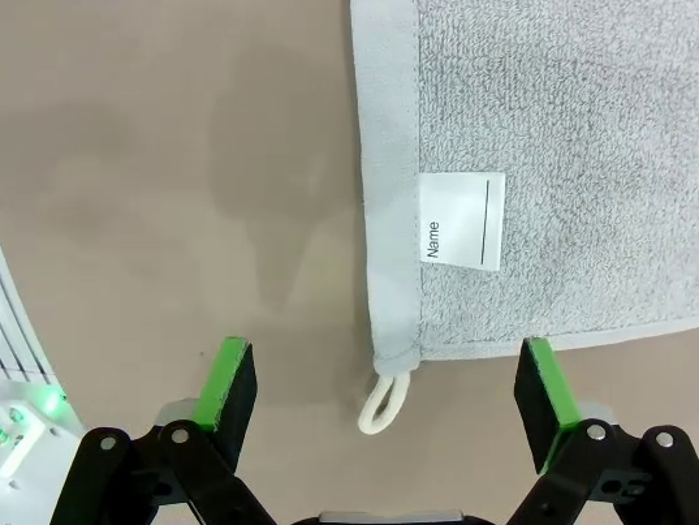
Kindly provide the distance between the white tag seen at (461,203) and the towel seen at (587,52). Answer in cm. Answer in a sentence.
Taking depth into account, the white tag seen at (461,203) and the towel seen at (587,52) are 6.2 centimeters apart.

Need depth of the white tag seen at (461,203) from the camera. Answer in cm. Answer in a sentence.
The distance from the camera to the white tag seen at (461,203) is 14.7 centimeters.

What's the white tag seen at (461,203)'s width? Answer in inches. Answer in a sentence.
Width-wise, the white tag seen at (461,203) comes in at 1.1 inches.

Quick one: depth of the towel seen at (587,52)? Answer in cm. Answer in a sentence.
Seen from the camera, the towel seen at (587,52) lies at a depth of 12.7 centimeters.

